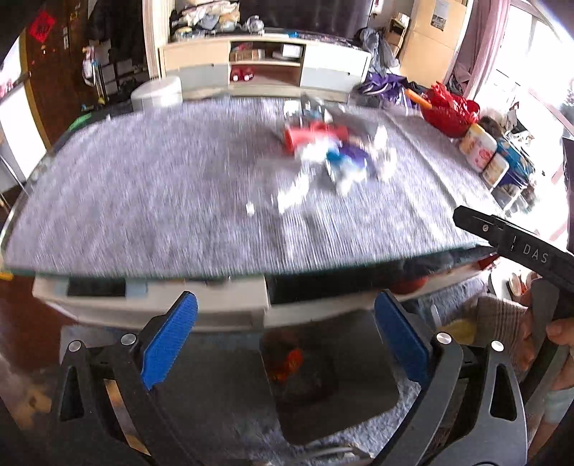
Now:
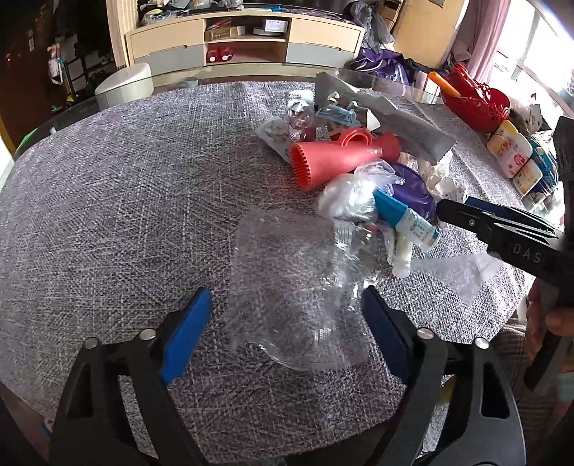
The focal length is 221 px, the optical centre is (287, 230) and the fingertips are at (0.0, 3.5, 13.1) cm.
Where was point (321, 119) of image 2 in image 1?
[302, 117]
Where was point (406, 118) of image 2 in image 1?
[350, 116]
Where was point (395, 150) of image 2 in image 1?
[345, 134]
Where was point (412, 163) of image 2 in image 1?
[360, 143]
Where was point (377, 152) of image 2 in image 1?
[333, 135]
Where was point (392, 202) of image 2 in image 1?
[335, 155]
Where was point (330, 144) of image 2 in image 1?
[305, 131]
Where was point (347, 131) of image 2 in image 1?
[314, 123]
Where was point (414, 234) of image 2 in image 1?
[349, 170]
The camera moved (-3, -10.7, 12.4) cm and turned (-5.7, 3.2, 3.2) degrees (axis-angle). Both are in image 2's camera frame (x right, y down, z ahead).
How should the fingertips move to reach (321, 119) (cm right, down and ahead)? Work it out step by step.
Match in image 1: (302, 117)
Lens distortion: significant, but it mostly cancels in the depth
Without the rotation = (302, 117) rotated by (5.7, -3.2, -3.2) degrees = (283, 88)
Shift in x = 283 − 321 = -38 px
Pixels from centre = 283 − 287 = -4 px
Depth = (focal length × move right − pixels from centre × move ahead) / shift = (221 × (-3) − (-4) × 12.4) / (-38) = (-663 − (-49.6)) / (-38) = -613.4 / (-38) = 16.1 cm
Right of the camera ≈ 2.7 cm
Down from the camera ≈ -9.0 cm
Offset = (right, down, depth) − fingertips = (2.7, -9.0, 16.1) − (0.0, 3.5, 13.1) = (2.7, -12.5, 3.0) cm
Between the fingers? no
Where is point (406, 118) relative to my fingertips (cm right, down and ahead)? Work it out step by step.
Match in image 1: (350, 116)
Lens distortion: too large to triangulate
Depth ≈ 14.2 cm
Right of the camera ≈ 9.5 cm
Down from the camera ≈ -9.0 cm
Offset = (right, down, depth) − fingertips = (9.5, -9.0, 14.2) − (0.0, 3.5, 13.1) = (9.5, -12.5, 1.1) cm
Between the fingers? no
